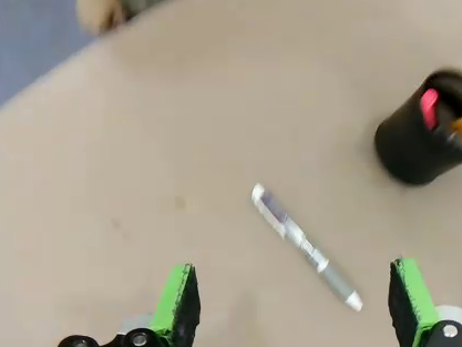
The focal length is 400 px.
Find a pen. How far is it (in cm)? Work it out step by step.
Pixel: (267, 205)
Edges: (253, 190), (359, 310)
Span in the image = sqrt((359 - 253)**2 + (310 - 190)**2) = 160 px
Real span ~ 14.1 cm
Distance = focal length * real span / span in the image = 400 * 14.1 / 160 = 35.2 cm
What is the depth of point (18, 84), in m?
1.228
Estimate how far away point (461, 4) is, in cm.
49.5
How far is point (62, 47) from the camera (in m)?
1.305
